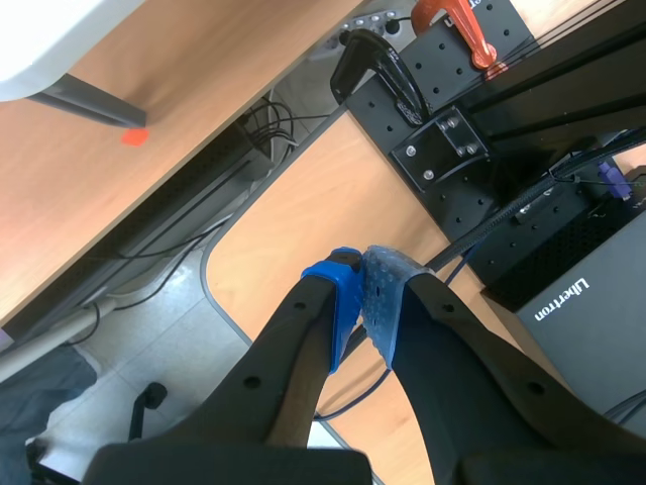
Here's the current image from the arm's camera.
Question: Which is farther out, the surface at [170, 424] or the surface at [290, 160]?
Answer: the surface at [170, 424]

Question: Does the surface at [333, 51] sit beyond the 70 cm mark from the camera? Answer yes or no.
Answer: yes

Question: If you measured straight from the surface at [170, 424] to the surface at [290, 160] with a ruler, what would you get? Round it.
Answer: roughly 110 cm

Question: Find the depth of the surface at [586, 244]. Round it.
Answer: roughly 36 cm

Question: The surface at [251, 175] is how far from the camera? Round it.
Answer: roughly 84 cm

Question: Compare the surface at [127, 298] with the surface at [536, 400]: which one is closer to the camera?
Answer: the surface at [536, 400]

